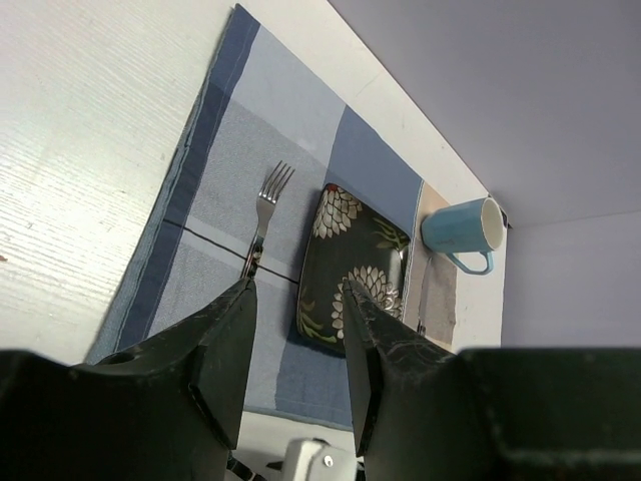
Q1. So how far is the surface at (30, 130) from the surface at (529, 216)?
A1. 38.3 inches

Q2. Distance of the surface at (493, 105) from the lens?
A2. 26.3 inches

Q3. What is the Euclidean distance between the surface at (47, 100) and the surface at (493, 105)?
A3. 25.3 inches

